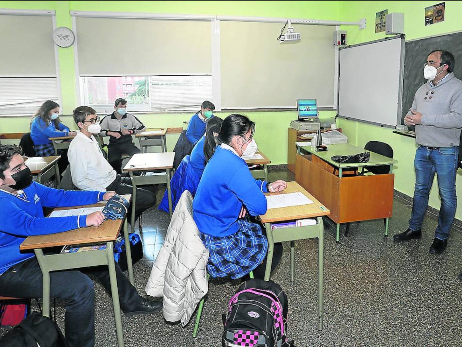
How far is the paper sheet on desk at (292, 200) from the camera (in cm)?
249.2
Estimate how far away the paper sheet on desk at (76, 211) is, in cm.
234.0
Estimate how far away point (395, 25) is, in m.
4.95
